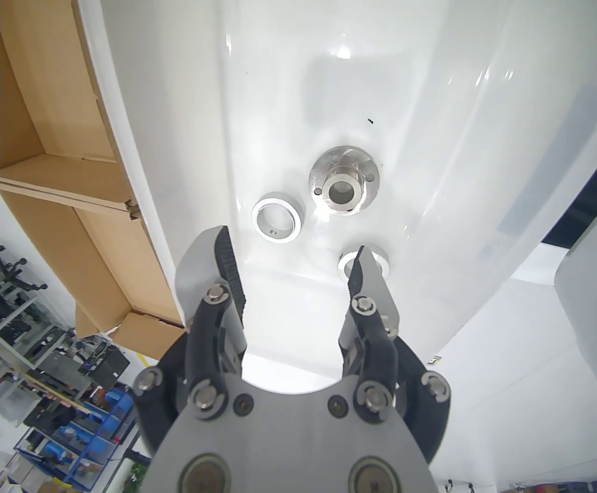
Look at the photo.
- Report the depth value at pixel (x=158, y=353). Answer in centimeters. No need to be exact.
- 39 centimetres
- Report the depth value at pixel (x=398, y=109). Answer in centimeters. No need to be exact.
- 15 centimetres
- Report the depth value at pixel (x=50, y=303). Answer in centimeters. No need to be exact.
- 255 centimetres
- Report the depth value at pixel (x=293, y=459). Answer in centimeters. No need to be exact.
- 5 centimetres
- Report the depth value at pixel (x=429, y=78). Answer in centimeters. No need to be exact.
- 13 centimetres
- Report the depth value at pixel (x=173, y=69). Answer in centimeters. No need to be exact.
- 16 centimetres
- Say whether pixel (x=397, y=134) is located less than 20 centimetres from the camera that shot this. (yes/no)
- yes
